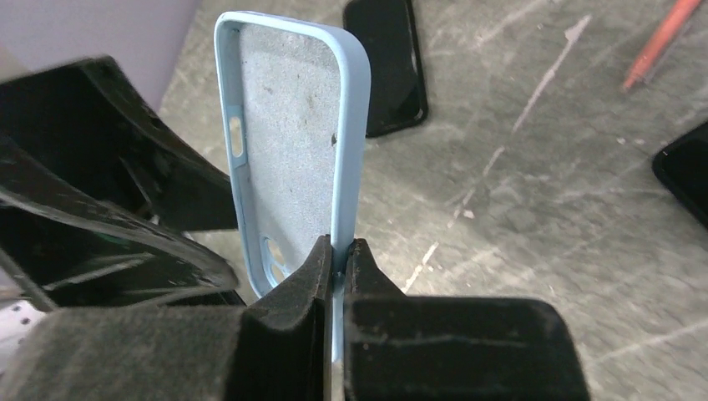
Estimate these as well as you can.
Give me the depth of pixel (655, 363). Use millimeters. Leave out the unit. 242
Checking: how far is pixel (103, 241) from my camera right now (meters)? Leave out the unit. 0.15
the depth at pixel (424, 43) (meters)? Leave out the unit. 0.34
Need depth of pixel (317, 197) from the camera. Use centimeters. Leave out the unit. 15
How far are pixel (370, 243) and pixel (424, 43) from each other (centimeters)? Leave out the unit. 20
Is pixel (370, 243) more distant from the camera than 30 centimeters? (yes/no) yes
